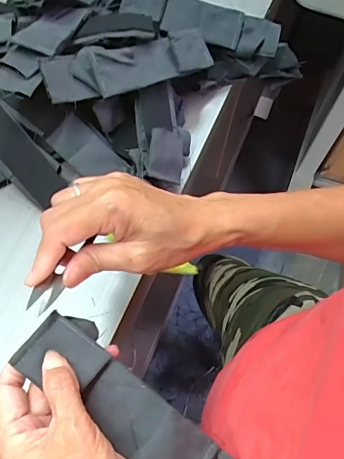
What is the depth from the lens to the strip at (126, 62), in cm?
43.7
